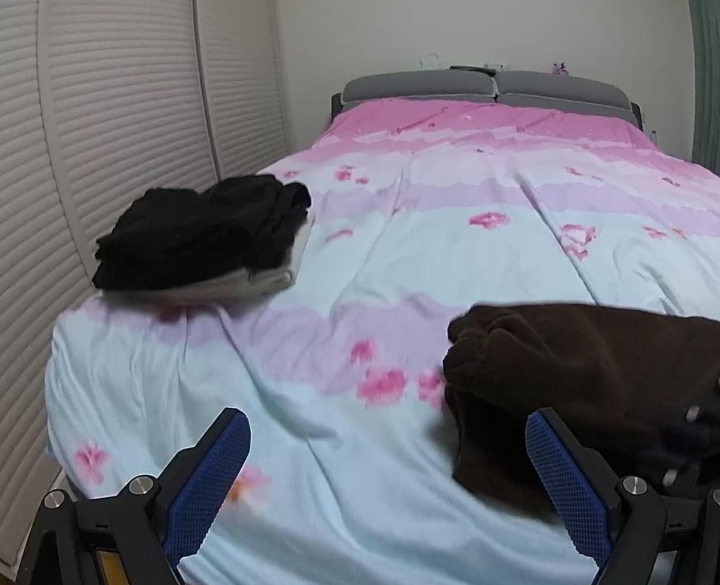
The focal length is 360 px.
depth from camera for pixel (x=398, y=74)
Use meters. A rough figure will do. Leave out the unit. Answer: 1.89
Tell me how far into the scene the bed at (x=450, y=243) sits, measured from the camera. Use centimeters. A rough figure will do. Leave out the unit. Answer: 49
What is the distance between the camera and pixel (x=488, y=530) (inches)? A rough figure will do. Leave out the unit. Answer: 7
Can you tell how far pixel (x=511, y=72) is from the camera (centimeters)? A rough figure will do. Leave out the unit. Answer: 175
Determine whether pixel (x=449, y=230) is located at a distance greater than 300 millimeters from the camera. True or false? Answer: True
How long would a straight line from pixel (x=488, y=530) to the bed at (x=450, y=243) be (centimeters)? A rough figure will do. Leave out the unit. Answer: 39
